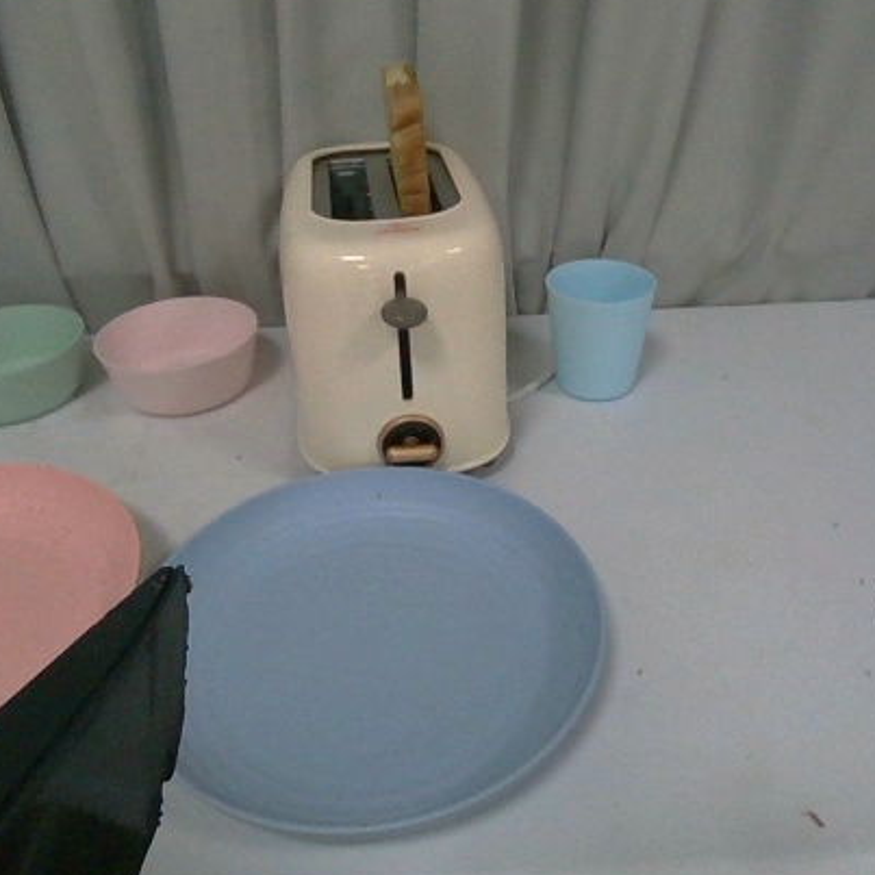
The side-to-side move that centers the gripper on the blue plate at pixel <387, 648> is 0.03 m to the left.
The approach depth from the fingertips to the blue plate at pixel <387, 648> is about 0.23 m.
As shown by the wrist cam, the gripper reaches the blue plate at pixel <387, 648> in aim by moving down.
